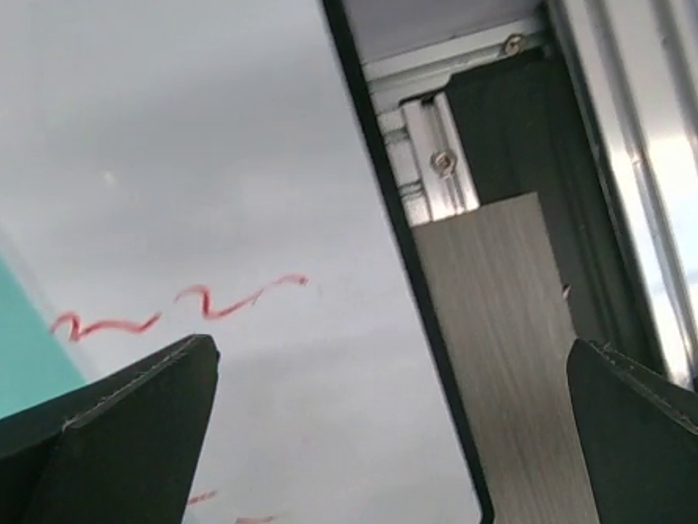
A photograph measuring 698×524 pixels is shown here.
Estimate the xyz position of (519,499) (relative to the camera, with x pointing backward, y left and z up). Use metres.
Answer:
(-0.291, -0.084, -0.116)

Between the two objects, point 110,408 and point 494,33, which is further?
point 494,33

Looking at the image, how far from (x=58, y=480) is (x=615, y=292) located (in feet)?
0.906

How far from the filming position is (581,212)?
30.7 centimetres

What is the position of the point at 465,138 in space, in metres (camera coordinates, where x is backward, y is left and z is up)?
(-0.321, -0.061, 0.065)

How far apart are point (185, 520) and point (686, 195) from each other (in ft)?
0.869

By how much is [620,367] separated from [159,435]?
3.59 inches

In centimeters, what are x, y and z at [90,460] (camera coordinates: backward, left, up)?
(-9.4, 3.9, -3.0)

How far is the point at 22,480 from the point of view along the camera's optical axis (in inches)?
3.06

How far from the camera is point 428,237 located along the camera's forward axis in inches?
11.96

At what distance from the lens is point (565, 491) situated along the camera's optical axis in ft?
0.943

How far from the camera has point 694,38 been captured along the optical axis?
0.287 meters

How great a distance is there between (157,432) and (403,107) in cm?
24.7

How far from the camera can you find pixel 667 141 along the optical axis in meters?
0.287

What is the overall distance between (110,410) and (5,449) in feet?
0.064

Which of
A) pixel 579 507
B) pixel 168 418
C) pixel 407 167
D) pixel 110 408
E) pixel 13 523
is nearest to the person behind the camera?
pixel 13 523

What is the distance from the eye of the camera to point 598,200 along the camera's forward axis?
0.306 meters

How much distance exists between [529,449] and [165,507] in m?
0.214

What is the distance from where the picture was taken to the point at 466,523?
0.820 ft

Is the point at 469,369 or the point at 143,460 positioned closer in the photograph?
the point at 143,460

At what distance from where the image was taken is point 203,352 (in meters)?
0.147

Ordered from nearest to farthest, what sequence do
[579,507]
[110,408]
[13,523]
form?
1. [13,523]
2. [110,408]
3. [579,507]

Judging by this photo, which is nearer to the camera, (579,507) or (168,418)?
(168,418)
